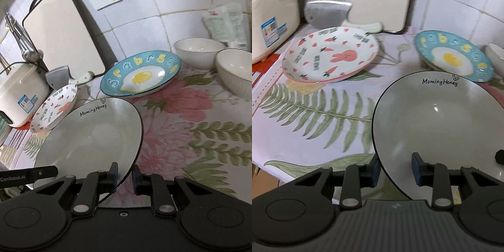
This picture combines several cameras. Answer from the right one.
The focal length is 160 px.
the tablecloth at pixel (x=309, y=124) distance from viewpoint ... 0.233 meters
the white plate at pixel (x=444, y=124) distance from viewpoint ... 0.204 meters
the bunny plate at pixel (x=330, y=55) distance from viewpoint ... 0.312 meters
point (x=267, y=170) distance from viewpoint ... 0.193 meters
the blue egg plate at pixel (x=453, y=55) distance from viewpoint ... 0.343 meters
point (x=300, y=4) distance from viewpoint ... 0.332 meters
